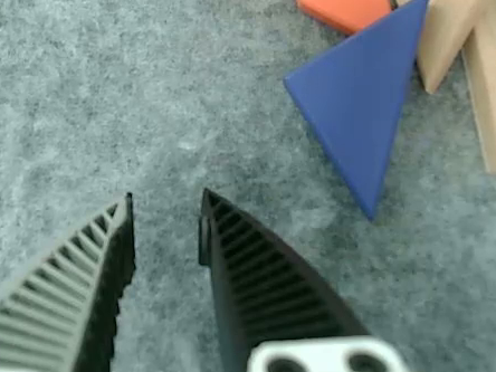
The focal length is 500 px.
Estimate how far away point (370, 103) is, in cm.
14.3
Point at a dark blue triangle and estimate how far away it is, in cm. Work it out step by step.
Location: (347, 93)
Edge pixels: (287, 76), (401, 106)
Size in the image = √((401 - 287)² + (106 - 76)²) = 118 px
True size ≈ 3.3 cm
Distance = focal length × true size / size in the image = 500 × 3.3 / 118 = 14.0 cm
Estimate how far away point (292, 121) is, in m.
0.156
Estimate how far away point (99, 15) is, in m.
0.166
